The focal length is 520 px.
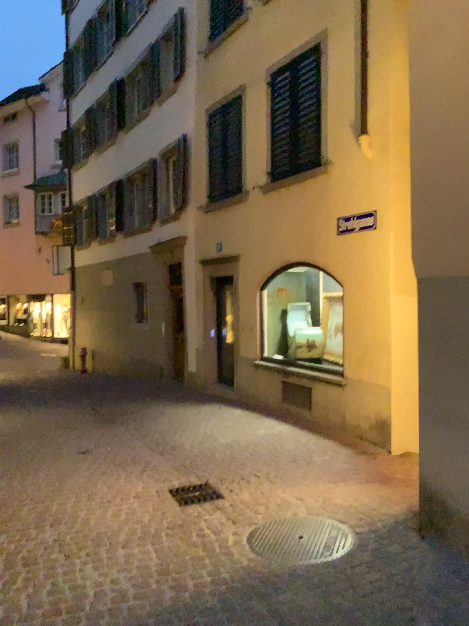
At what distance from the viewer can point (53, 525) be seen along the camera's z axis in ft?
12.5

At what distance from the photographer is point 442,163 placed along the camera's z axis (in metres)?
3.15

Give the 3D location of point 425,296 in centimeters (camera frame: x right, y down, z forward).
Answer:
(124, -7, 334)

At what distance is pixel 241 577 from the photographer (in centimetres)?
300

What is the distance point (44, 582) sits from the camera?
2.96 metres

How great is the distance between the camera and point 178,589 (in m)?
2.87

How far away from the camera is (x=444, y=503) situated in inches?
122

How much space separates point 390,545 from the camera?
3.29 m

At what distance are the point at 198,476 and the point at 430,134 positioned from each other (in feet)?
11.7

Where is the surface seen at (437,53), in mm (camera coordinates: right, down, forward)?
(1212, -1500, 3078)

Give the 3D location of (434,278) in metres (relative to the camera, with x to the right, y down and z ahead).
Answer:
(1.28, -0.17, 3.30)

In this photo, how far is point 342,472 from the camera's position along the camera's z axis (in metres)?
4.86

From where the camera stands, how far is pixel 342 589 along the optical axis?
9.22 ft

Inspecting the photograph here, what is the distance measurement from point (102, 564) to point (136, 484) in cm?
161
